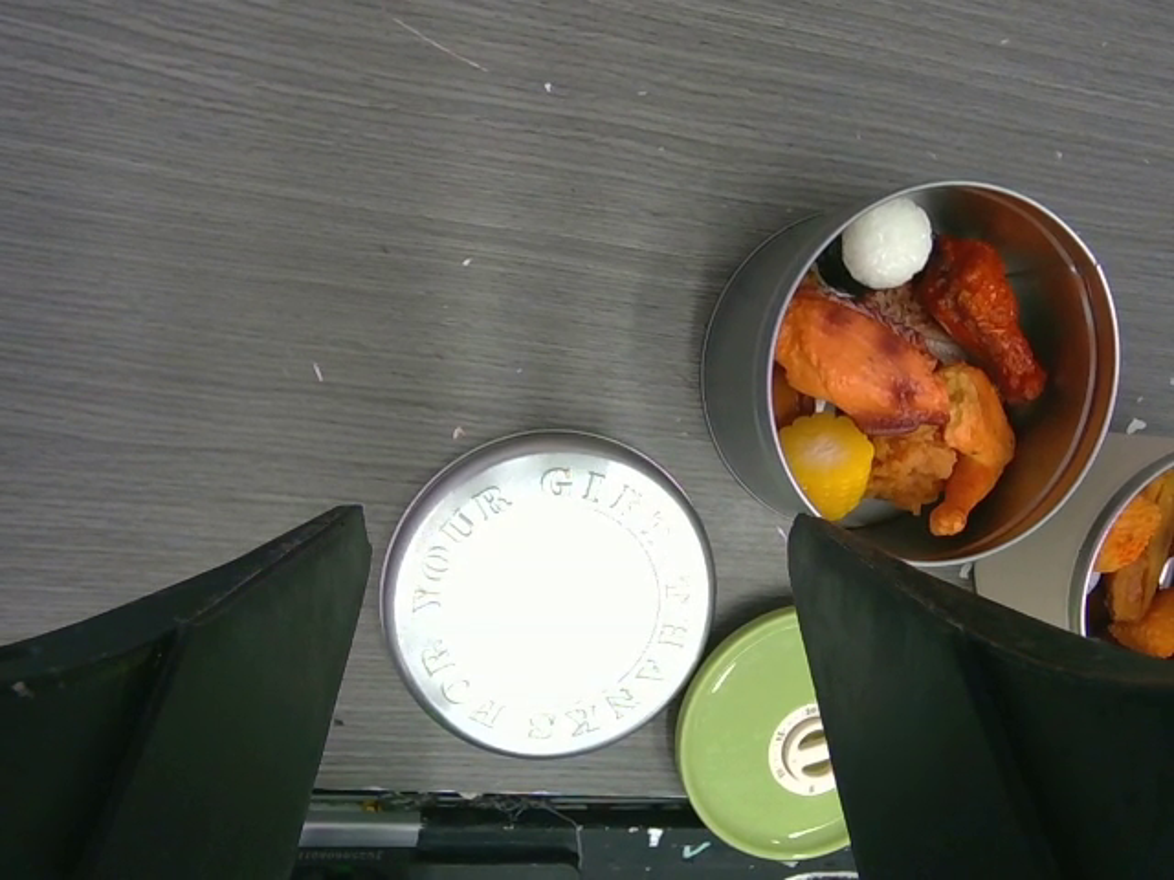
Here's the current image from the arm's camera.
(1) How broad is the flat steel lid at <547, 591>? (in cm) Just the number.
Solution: 13.2
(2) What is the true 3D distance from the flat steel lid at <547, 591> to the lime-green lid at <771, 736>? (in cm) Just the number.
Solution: 12.2
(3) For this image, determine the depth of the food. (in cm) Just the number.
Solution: 25.4
